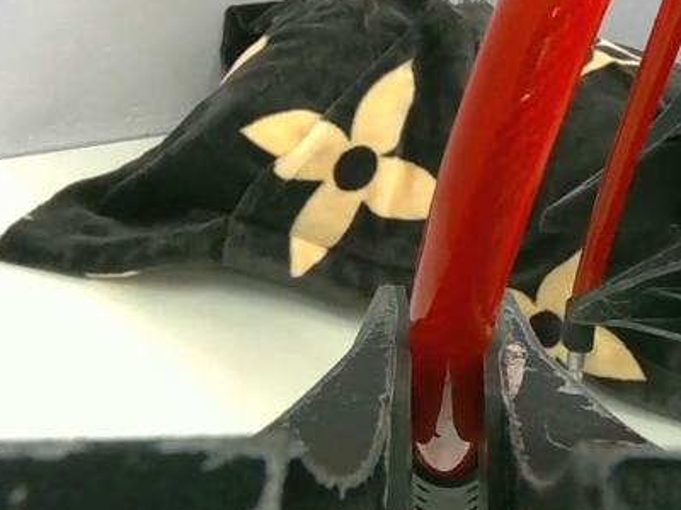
<question>Need to know the nearer one: the spot at pixel <431, 306> or the spot at pixel <652, 194>.
A. the spot at pixel <431, 306> B. the spot at pixel <652, 194></question>
<answer>A</answer>
<question>Given the spot at pixel <210, 381> and the spot at pixel <394, 481>, return the one closer to the camera.
A. the spot at pixel <210, 381> B. the spot at pixel <394, 481></question>
<answer>B</answer>
<question>Guess how far the spot at pixel <165, 410> is from the lens.
A. 13 in B. 19 in</question>
<answer>B</answer>
<question>how far away is the spot at pixel <121, 170> from the camera in this shot
A. 13 in B. 7 in C. 25 in D. 4 in</question>
<answer>C</answer>
<question>So how far away from us is the spot at pixel <99, 247> in this picture?
A. 45 in B. 91 in C. 22 in</question>
<answer>C</answer>
